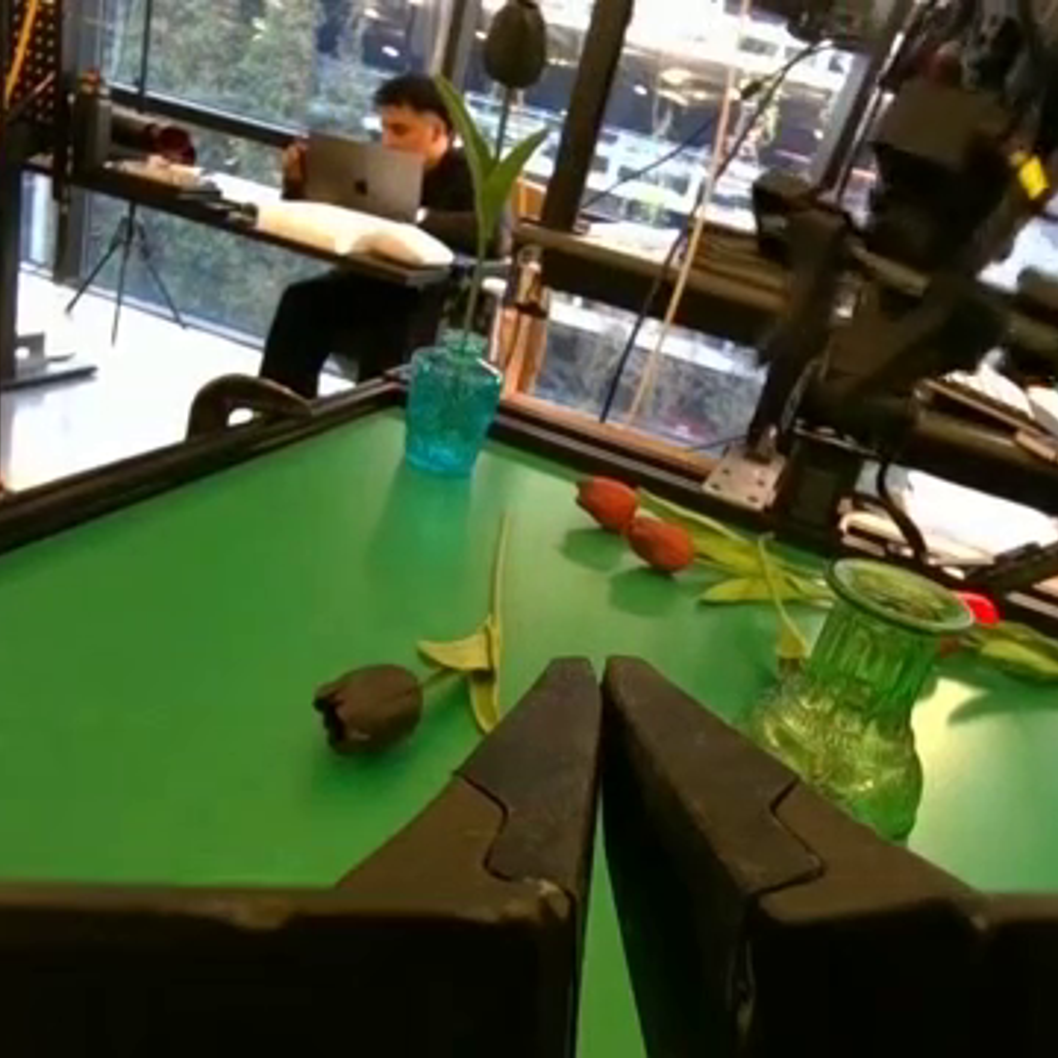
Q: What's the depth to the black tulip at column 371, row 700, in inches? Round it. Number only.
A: 15
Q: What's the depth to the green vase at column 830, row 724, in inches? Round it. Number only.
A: 13
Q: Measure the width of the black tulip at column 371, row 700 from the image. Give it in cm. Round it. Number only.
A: 4
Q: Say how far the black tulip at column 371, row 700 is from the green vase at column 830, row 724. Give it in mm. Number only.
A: 179
